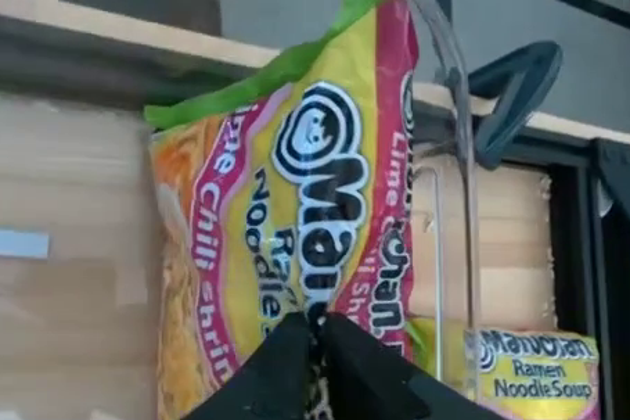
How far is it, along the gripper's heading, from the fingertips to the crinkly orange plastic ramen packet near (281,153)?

26 millimeters.

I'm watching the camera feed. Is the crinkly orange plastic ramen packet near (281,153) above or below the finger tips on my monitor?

Above.

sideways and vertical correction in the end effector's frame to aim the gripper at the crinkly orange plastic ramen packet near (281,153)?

9 millimeters to the left; 38 millimeters up.

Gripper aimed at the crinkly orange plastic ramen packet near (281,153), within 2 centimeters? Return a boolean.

False

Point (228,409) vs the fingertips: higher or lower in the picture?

Lower.

